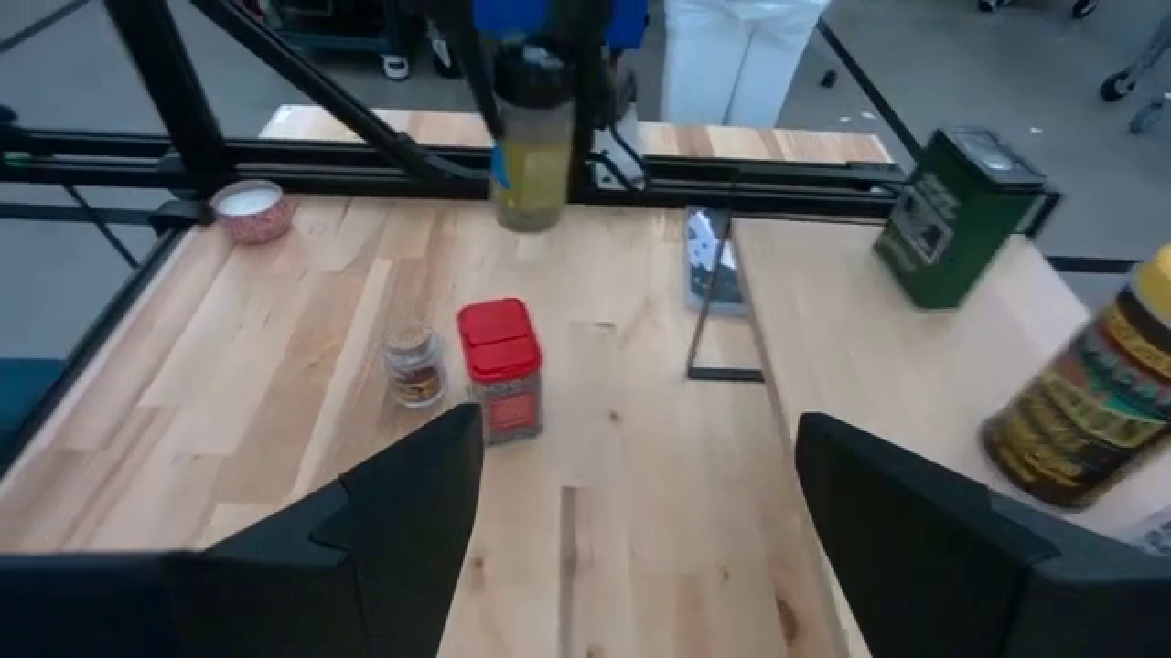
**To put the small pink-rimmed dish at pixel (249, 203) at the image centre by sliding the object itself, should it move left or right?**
right

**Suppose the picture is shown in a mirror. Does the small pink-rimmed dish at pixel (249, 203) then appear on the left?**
no

